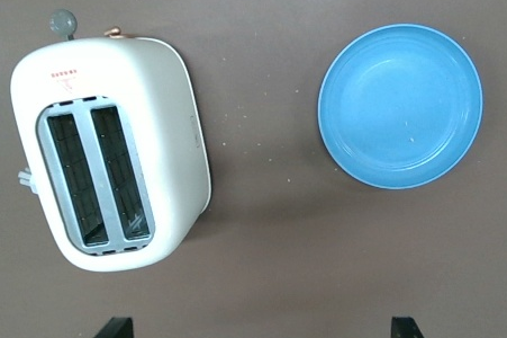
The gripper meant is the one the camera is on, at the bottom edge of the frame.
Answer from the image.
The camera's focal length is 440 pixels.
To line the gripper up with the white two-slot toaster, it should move 0.167 m to the left and 0.043 m up.
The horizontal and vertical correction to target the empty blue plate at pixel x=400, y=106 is 0.146 m to the right and 0.097 m up.
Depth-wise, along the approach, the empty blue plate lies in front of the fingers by 0.388 m.
